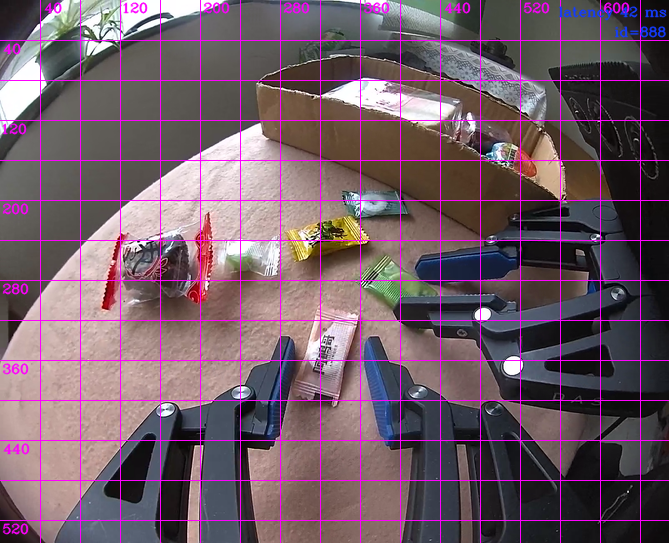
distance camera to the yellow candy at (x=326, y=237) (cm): 14.9
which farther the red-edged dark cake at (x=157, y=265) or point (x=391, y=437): red-edged dark cake at (x=157, y=265)
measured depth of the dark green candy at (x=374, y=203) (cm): 17.1
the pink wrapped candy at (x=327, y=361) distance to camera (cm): 11.9
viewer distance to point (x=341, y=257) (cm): 15.4
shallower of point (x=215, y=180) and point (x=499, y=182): point (x=499, y=182)
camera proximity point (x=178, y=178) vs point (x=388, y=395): point (x=388, y=395)
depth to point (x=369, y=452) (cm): 9.8
